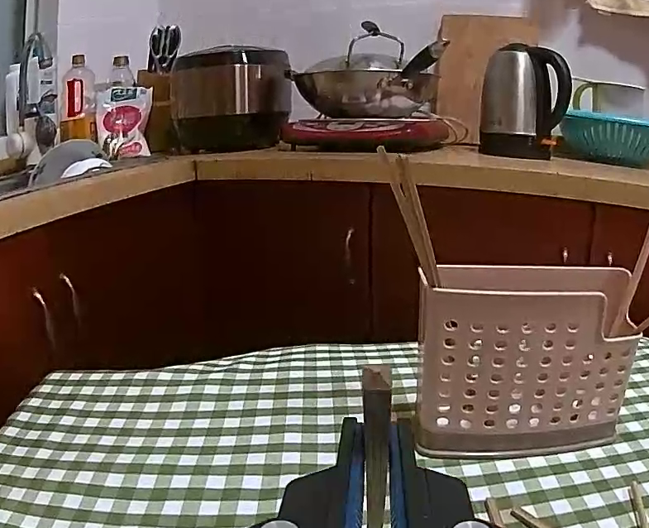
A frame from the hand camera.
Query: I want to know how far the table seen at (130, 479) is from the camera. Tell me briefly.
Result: Roughly 36.7 centimetres from the viewpoint.
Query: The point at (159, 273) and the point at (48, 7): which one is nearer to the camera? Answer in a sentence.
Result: Pretty sure it's the point at (159, 273).
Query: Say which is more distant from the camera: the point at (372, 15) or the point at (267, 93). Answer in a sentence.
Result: It would be the point at (372, 15).
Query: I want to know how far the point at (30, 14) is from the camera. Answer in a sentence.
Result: The point at (30, 14) sits about 119.6 centimetres away.
